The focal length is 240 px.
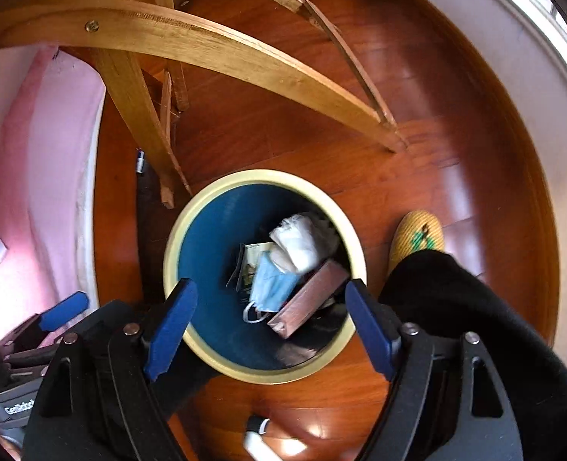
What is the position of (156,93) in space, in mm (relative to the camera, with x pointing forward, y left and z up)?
(526, 374, 399)

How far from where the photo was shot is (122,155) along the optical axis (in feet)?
1.317

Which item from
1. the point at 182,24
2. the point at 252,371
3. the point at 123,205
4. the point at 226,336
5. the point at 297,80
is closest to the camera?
the point at 182,24

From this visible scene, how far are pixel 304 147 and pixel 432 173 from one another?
283 millimetres

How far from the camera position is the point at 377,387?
0.386 metres

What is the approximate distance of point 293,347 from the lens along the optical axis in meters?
0.289

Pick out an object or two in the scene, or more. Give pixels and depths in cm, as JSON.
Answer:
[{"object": "yellow slipper", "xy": [418, 237], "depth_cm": 35.2}]

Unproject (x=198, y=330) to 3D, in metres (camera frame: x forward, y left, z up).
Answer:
(0.263, 0.106, -0.128)

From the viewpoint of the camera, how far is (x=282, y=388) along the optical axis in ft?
1.450

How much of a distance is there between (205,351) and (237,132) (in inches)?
19.33

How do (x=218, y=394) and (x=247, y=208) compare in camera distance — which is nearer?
(x=247, y=208)

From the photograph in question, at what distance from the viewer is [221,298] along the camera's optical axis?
1.132ft

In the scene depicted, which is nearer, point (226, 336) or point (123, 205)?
point (226, 336)

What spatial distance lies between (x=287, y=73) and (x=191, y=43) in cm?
9.2

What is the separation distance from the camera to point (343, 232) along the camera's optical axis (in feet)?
0.691

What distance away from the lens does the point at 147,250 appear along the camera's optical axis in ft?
1.593

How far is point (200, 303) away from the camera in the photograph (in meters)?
0.299

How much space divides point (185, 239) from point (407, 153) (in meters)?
0.443
